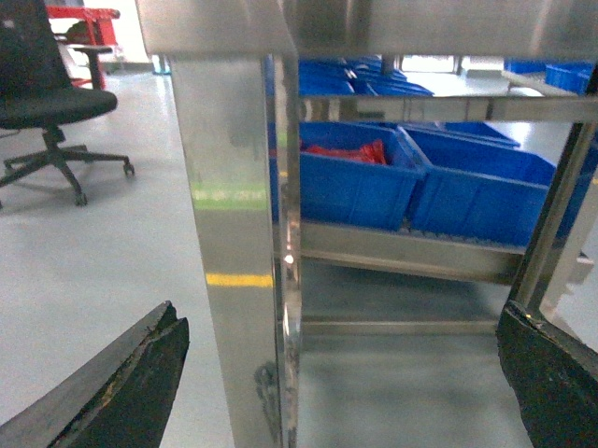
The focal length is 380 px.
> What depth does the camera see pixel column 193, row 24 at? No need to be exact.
0.13 m
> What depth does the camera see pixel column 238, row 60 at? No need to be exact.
0.14 m
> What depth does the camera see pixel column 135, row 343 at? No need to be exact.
0.08 m
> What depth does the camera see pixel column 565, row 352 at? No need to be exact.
0.08 m
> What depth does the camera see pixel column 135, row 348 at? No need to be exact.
0.08 m
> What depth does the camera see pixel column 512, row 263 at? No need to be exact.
0.92 m
